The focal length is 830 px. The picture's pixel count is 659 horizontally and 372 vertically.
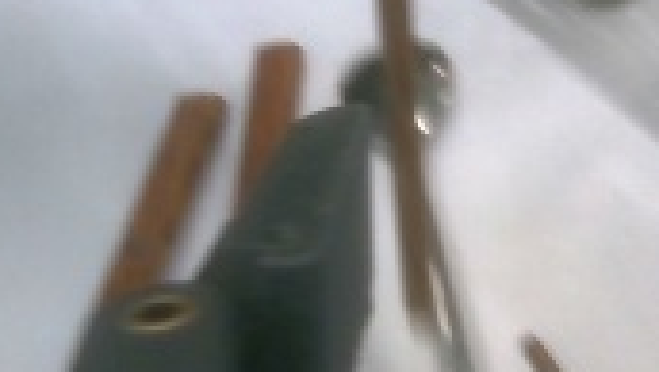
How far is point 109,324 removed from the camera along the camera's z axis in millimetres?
70

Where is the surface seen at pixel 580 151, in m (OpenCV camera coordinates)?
(0.075, -0.010, 0.240)

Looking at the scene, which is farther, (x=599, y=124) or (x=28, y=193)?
(x=28, y=193)

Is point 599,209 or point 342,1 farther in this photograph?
point 342,1

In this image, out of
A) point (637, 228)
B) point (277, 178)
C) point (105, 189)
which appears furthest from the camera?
point (105, 189)

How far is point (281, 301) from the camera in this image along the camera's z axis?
0.237ft

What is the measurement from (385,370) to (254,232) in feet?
0.497

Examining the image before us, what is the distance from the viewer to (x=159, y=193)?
0.856 feet

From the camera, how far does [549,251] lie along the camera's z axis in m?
0.226

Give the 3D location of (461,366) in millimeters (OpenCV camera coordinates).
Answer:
(34, 46, 215)

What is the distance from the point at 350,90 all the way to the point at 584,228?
0.092 metres

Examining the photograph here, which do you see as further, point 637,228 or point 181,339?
point 637,228

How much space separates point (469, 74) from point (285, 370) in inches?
8.17

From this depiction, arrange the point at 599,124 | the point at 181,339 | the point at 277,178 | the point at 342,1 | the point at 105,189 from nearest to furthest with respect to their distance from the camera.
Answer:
the point at 181,339 < the point at 277,178 < the point at 599,124 < the point at 105,189 < the point at 342,1

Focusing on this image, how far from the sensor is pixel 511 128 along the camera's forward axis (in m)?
0.252

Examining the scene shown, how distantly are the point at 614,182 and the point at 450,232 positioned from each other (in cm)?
4.9

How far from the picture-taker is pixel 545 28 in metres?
0.271

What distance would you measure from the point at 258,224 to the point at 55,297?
20.2 centimetres

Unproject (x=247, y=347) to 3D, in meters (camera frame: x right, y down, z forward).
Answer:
(-0.007, 0.013, 0.073)

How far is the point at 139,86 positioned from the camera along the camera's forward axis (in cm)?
30.7

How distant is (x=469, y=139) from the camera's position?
25.4 centimetres

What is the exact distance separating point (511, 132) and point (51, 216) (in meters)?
0.149

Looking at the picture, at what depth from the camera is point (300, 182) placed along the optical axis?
3.38 inches
